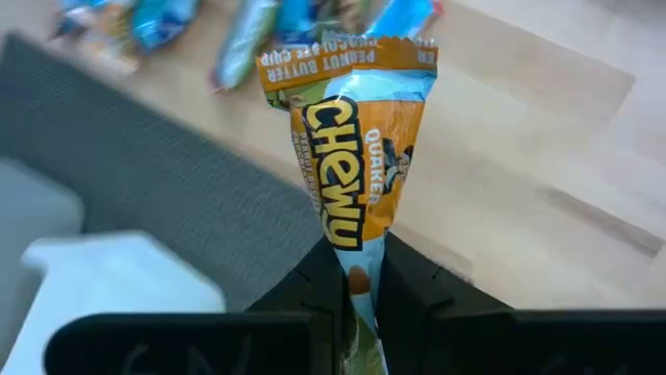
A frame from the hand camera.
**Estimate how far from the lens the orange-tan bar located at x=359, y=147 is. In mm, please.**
75 mm

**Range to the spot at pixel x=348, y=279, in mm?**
81 mm

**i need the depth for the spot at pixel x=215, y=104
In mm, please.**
287 mm

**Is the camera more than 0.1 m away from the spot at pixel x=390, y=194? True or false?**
false

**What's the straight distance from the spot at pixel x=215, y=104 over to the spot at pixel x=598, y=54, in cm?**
28.4 cm

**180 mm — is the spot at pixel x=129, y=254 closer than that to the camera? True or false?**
false

